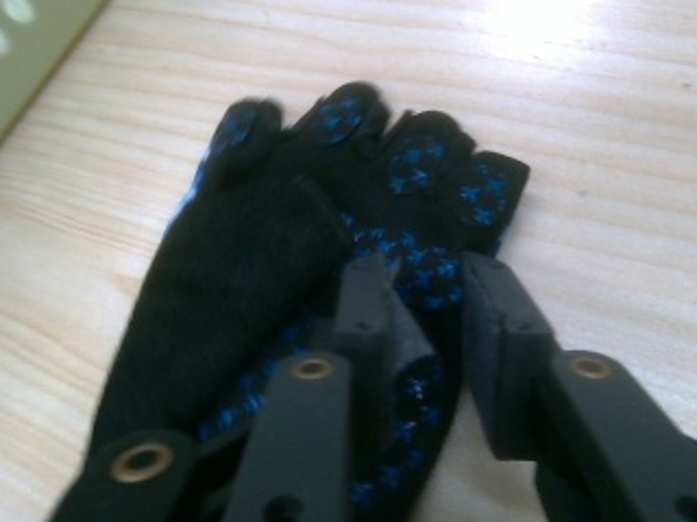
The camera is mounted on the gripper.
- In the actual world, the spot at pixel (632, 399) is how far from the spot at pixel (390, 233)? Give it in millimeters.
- About 60 mm, straight-line.
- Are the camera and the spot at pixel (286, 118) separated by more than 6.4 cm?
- yes
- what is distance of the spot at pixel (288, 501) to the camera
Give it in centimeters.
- That's 4.8 cm.
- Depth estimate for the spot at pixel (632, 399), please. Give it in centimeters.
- Looks like 5.9 cm.
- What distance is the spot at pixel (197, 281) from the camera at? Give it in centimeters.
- Somewhere near 10.8 cm.
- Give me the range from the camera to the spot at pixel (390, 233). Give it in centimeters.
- The depth is 10.7 cm.
